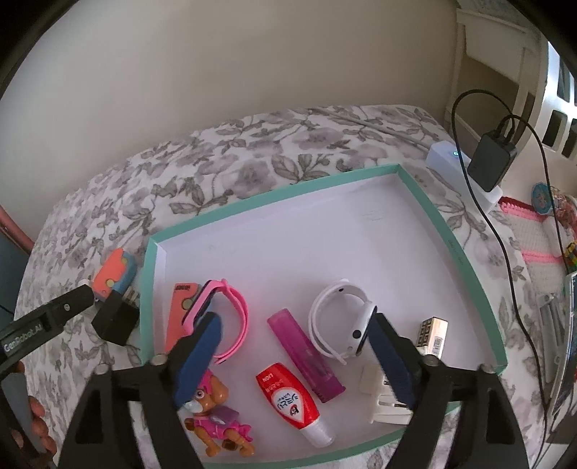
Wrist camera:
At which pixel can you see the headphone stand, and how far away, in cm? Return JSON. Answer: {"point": null, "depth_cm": null}
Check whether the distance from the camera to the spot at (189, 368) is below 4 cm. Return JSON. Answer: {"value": false}
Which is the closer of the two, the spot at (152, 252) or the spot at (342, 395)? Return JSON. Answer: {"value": "spot at (342, 395)"}
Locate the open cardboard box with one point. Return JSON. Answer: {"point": null}
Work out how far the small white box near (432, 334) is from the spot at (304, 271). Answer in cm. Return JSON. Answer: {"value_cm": 12.0}
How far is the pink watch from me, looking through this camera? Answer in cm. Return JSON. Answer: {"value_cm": 18.7}
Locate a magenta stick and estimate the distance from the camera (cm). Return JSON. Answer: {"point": [306, 354], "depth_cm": 15.3}
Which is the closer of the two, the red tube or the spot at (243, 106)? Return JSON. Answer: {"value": "red tube"}
